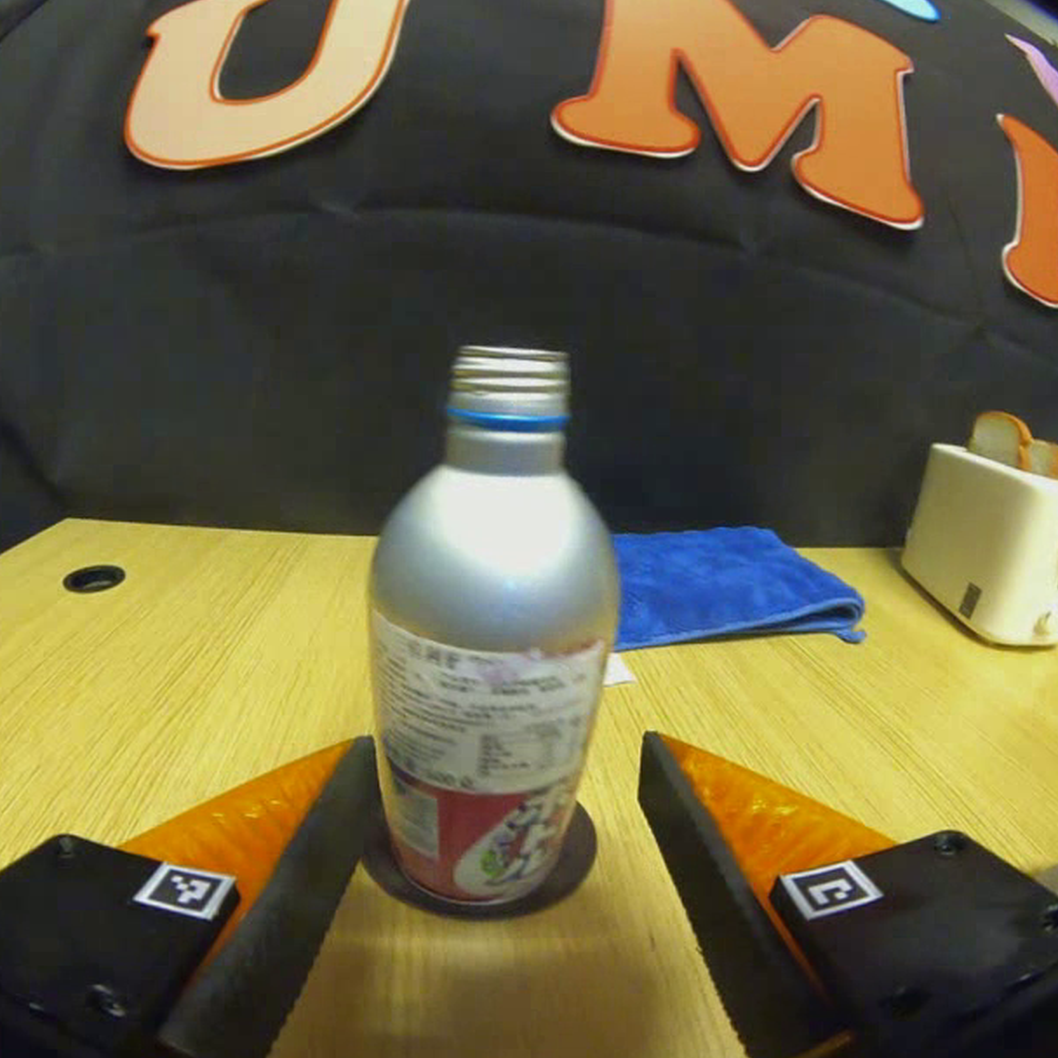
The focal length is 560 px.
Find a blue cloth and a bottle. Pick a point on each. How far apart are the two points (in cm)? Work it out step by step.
Blue cloth: pixel (716, 582), depth: about 37.7 cm
Bottle: pixel (491, 561), depth: about 10.1 cm
Offset in the image plane: about 16.2 cm
Depth offset = 37.7 - 10.1 = 27.6 cm
Distance = sqrt(offset in the image plane^2 + depth offset^2) = sqrt(16.2^2 + 27.6^2) = 32.0 cm
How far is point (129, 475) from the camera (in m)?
0.429
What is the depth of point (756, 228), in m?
0.363
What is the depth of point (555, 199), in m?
0.350
